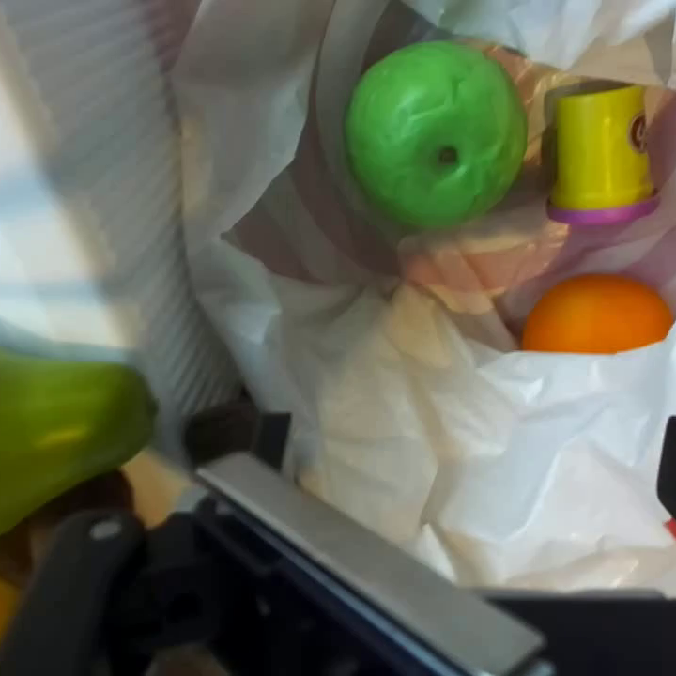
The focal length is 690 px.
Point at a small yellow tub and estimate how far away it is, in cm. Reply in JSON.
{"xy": [599, 150], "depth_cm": 31.0}
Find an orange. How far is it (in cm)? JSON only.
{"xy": [596, 314], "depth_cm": 35.6}
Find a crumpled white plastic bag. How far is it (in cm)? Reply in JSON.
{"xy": [383, 414], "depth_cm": 30.0}
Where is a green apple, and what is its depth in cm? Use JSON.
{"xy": [436, 137], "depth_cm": 27.3}
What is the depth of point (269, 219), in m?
0.316
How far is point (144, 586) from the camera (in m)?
0.098
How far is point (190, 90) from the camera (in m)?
0.273
